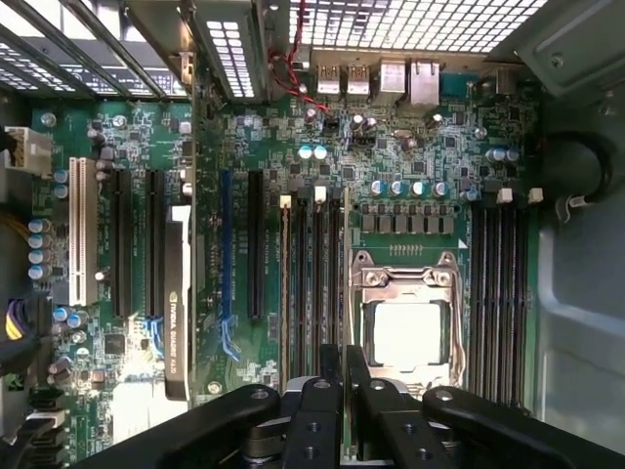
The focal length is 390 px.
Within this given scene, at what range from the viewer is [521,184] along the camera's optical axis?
0.828 ft

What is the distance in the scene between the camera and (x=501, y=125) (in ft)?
0.827

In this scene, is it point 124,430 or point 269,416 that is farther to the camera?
point 124,430

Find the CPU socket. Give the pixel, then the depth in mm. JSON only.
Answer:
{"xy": [405, 326], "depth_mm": 242}

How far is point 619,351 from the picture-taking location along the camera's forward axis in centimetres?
19.5

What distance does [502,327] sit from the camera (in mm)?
250

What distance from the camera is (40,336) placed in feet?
0.725

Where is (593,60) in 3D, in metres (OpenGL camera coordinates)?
(0.126, 0.080, -0.170)

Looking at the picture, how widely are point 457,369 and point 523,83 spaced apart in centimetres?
19.3

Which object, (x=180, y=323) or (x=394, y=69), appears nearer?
(x=180, y=323)

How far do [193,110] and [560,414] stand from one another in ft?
0.893

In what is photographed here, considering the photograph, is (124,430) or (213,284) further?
(124,430)

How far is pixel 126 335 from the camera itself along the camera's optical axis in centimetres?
23.7

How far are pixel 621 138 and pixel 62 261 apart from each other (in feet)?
1.048

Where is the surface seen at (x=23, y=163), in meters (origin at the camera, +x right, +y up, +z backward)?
(-0.158, 0.041, -0.209)

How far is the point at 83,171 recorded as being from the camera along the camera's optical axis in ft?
0.719

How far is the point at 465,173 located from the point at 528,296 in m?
0.093

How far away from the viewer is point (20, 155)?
0.677ft
